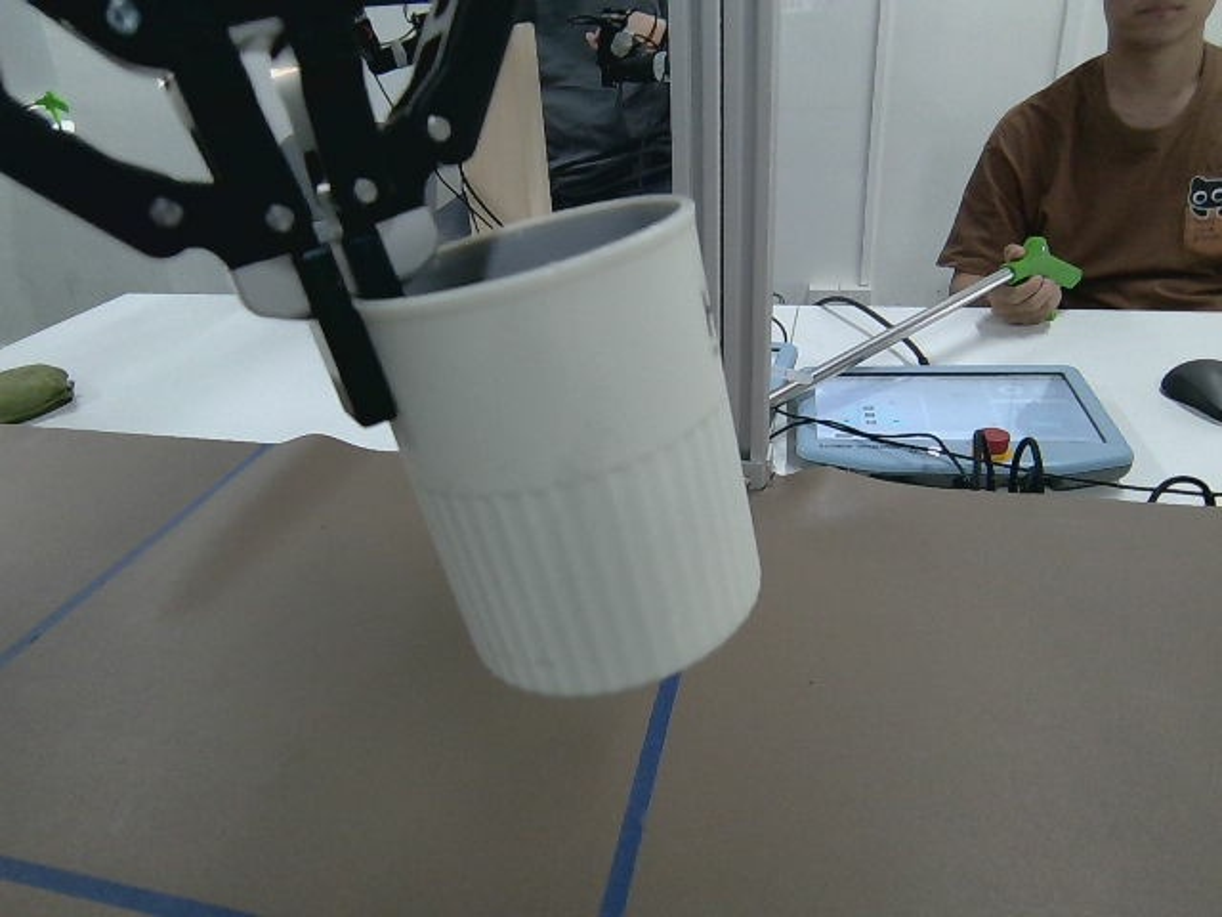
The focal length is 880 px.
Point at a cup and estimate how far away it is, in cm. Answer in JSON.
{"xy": [562, 428], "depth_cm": 21.4}
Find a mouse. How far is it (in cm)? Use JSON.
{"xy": [1194, 383], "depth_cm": 93.1}
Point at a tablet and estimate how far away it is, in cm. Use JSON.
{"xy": [1051, 405], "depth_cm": 89.1}
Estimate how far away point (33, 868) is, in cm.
39.4
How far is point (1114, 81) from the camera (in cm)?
130.7
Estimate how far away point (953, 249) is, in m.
1.462
